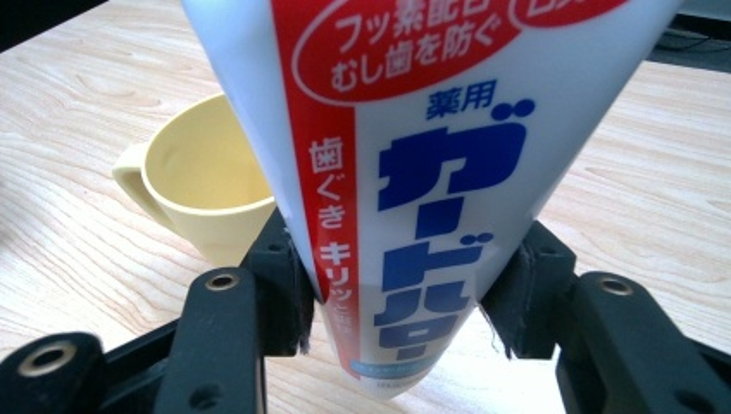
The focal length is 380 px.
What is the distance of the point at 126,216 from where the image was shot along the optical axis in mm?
281

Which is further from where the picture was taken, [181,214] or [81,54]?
[81,54]

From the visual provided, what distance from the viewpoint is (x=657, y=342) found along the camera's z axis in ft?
0.181

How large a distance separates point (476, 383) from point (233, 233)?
0.460 ft

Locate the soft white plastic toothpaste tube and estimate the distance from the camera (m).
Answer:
[431,173], 0.052 m

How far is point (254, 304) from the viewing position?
6.4cm

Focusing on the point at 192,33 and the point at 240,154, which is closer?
the point at 240,154

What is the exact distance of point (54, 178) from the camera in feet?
1.035

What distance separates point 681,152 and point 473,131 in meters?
0.320

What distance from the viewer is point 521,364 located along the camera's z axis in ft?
0.632

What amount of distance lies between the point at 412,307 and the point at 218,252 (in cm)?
11.5

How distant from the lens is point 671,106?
31.1cm

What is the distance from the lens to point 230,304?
6.4 cm

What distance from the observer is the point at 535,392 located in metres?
0.184

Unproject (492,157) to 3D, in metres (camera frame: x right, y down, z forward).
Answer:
(0.017, -0.007, 0.051)

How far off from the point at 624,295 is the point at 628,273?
0.624 feet

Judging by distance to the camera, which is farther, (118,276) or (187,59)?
(187,59)

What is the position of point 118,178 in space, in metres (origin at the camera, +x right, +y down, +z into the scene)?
(-0.118, -0.013, 0.178)
